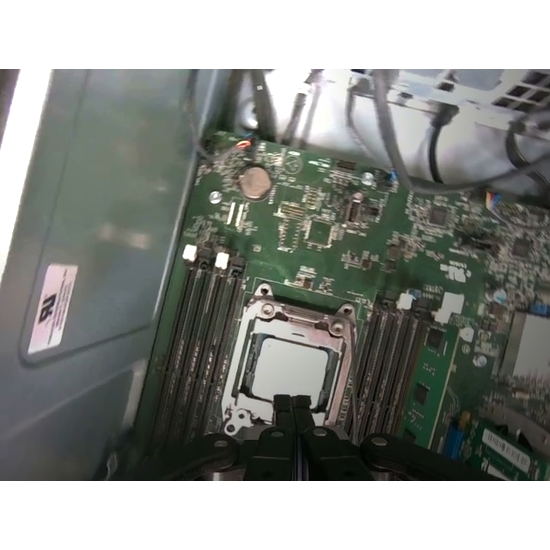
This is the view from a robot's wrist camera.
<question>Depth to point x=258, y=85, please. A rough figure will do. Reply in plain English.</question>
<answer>I'd estimate 0.23 m.</answer>
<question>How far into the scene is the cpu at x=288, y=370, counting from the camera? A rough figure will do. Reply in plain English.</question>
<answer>0.22 m.</answer>
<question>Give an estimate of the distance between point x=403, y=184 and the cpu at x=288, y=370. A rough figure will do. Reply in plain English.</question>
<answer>Approximately 0.14 m.</answer>
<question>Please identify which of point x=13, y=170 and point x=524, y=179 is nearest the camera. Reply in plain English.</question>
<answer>Point x=13, y=170 is nearer the lens.</answer>
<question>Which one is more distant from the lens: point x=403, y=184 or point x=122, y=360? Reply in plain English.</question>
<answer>Point x=403, y=184 is farther.</answer>
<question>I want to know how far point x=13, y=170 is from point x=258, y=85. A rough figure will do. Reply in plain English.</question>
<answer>Roughly 0.20 m.</answer>
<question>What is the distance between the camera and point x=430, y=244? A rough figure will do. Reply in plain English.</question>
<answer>About 0.22 m.</answer>
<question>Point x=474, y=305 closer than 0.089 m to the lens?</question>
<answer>No</answer>
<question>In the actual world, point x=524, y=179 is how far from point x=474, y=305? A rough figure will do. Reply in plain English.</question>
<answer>approx 0.10 m</answer>
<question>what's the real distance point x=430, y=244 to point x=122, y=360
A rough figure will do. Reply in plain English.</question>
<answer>Estimated: 0.20 m.</answer>
